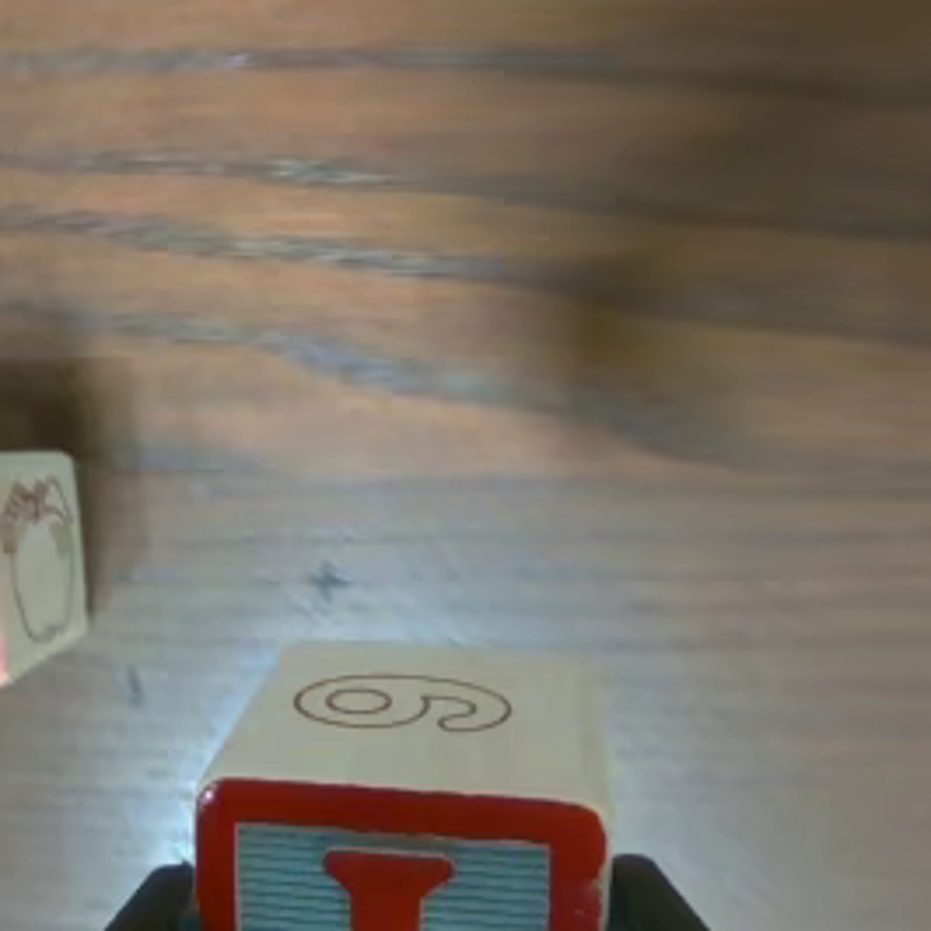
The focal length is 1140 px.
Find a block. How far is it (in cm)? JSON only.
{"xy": [404, 796], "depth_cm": 7.9}
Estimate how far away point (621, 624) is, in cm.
17.5
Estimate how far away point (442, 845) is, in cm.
7.9
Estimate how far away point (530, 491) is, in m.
0.173
